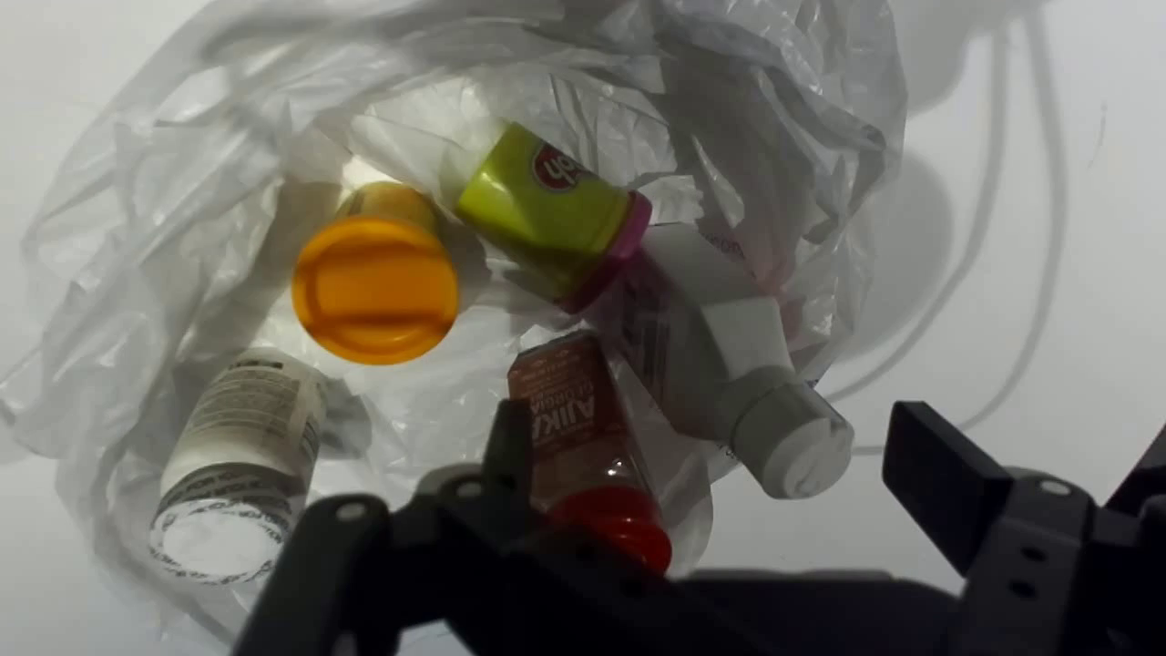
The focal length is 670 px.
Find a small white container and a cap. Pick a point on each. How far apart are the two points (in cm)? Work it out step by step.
Small white container: pixel (237, 476), depth ≈ 21.3 cm
Cap: pixel (791, 443), depth ≈ 16.9 cm
Gap across the image ≈ 16.4 cm
Depth gap = 21.3 - 16.9 = 4.4 cm
Total distance = sqrt(gap across the image^2 + depth gap^2) = sqrt(16.4^2 + 4.4^2) = 17.0 cm
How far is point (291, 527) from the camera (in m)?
0.221
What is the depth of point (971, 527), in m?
0.127
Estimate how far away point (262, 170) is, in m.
0.187
